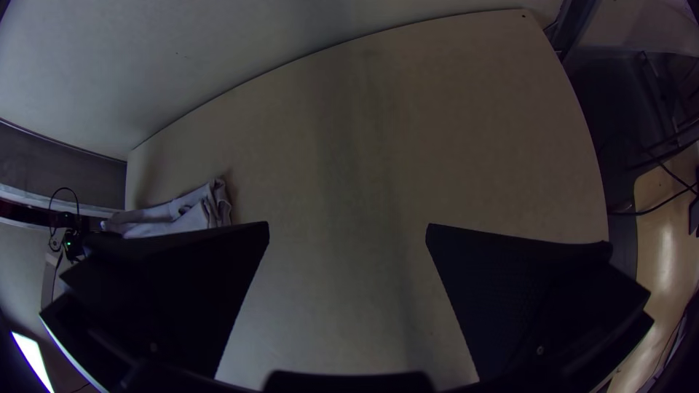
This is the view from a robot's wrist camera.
Q1. How far from the camera would you say the spot at <362, 177> is?
A1. 13.4 inches

Q2. How far from the camera would you say the spot at <373, 265> is?
A2. 12.3 inches

Q3. How far from the camera would you say the spot at <211, 92> is?
A3. 19.5 inches

Q4. How far from the camera would you say the spot at <476, 92> is?
A4. 12.1 inches

Q5. How far from the camera would you say the spot at <427, 311> is?
A5. 10.8 inches

Q6. How far from the camera would you say the spot at <344, 121> is?
A6. 14.4 inches

Q7. Say the depth of the spot at <460, 172>.
A7. 11.7 inches

